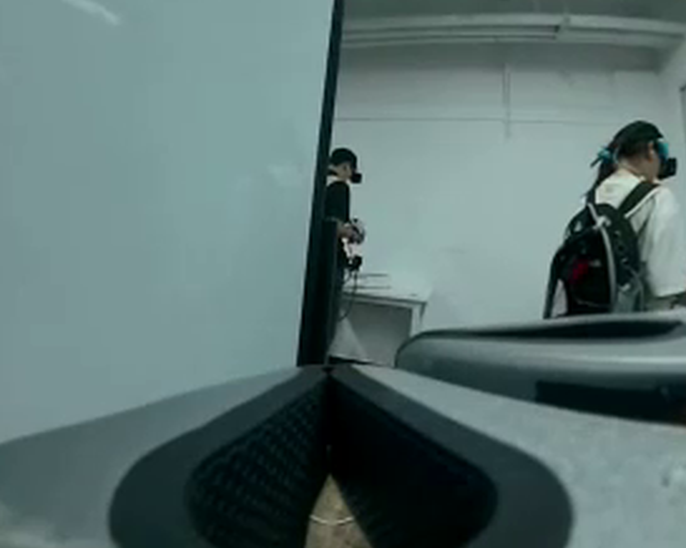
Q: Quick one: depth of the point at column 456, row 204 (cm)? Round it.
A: 288 cm.
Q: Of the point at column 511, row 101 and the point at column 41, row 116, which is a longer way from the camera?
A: The point at column 511, row 101.
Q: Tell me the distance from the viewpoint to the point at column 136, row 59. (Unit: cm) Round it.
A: 14 cm.
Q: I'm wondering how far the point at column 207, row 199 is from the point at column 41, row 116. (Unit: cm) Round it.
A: 11 cm.
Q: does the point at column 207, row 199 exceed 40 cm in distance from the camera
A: No.
